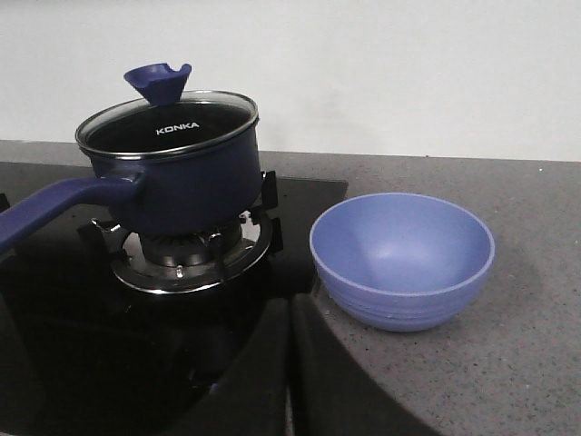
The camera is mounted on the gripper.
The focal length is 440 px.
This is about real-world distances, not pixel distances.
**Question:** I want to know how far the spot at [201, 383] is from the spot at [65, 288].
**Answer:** 0.206 meters

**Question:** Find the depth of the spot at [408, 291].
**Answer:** 0.408 meters

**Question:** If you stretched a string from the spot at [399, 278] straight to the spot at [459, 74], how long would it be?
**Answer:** 0.329 meters

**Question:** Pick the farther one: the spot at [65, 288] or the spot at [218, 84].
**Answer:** The spot at [218, 84]

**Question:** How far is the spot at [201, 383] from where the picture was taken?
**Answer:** 0.345 meters

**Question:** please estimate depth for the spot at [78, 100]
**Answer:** 0.776 meters

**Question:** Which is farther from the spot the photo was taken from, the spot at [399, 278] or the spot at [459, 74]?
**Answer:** The spot at [459, 74]

